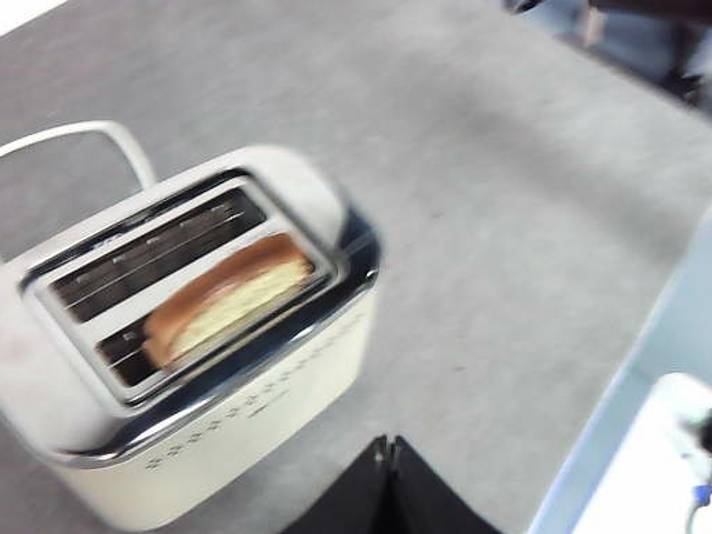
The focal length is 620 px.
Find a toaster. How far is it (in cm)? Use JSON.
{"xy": [213, 439], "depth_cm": 40.4}
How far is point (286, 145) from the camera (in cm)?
70.6
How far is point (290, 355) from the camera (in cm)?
39.3
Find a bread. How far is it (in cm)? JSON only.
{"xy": [226, 294], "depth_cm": 38.1}
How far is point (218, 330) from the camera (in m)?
0.38
